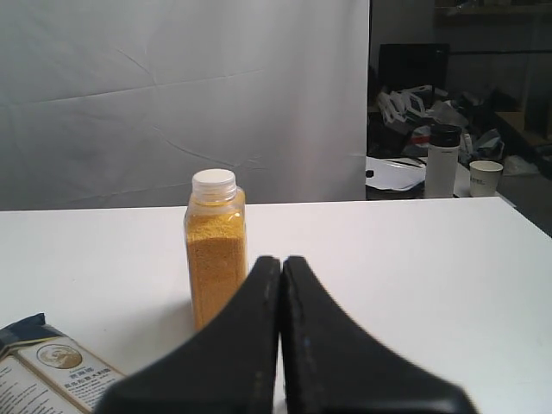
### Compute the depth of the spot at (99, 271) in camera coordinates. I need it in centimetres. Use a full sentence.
The distance between the lens and the spot at (99, 271) is 54.1cm.

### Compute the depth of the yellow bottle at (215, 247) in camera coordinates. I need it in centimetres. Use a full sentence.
The distance between the lens and the yellow bottle at (215, 247) is 37.4cm.

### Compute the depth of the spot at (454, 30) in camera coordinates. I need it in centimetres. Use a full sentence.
The distance between the lens and the spot at (454, 30) is 258.8cm.

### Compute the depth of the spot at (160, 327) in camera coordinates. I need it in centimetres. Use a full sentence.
The distance between the lens and the spot at (160, 327) is 44.1cm.

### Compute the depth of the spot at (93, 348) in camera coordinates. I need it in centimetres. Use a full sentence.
The distance between the lens and the spot at (93, 348) is 41.5cm.

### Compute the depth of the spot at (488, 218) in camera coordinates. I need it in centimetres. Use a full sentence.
The distance between the lens and the spot at (488, 218) is 65.4cm.

